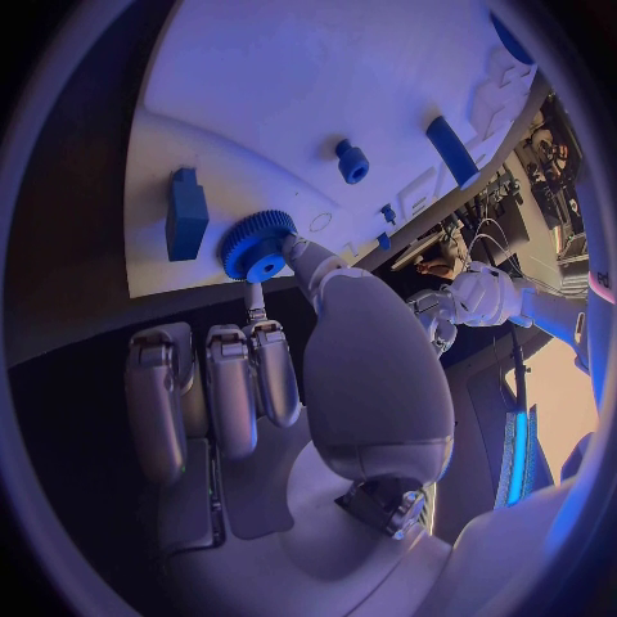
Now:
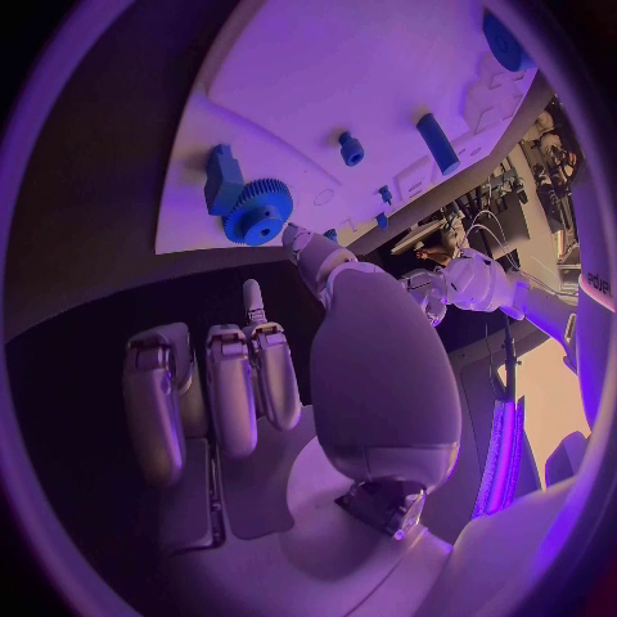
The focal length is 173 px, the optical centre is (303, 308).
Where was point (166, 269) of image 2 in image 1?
[149, 309]
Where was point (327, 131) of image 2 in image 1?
[319, 142]
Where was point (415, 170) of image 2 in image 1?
[420, 185]
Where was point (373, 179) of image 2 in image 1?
[375, 198]
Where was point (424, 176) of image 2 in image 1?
[428, 191]
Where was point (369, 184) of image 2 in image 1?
[371, 204]
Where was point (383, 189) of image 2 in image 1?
[386, 208]
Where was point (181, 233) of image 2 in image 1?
[156, 274]
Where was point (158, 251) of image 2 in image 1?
[134, 293]
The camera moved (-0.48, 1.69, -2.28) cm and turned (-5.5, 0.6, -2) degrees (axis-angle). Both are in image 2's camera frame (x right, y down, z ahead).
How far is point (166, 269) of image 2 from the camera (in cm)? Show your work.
In image 1: (149, 309)
Lens distortion: too large to triangulate
Estimated depth: about 15.1 cm
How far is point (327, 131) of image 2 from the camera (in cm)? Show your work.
In image 1: (319, 142)
Lens distortion: small
Without the rotation = (319, 142) rotated by (5.5, -0.6, 2) degrees = (325, 108)
Parallax in y = 108 - 131 = -23 px
Pixels from centre = 108 - 308 = -200 px
Depth = (focal length * move down - pixels from centre * move ahead) / parallax = (173 * 1.69 - (-200) * (-2.28)) / (-23) = (292.37 - 456) / (-23) = -163.63 / (-23) = 7.1 cm
